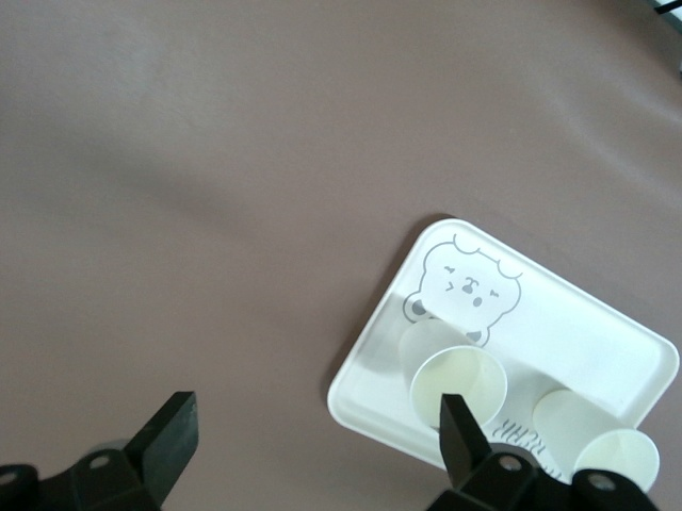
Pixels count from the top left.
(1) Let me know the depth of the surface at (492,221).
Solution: 37.4 cm.
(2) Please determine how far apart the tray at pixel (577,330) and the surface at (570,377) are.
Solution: 5.1 cm.
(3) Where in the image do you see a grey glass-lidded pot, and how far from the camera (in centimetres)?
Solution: No grey glass-lidded pot visible.
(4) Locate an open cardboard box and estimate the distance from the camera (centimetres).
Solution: Not in frame.
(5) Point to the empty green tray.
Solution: Not visible.
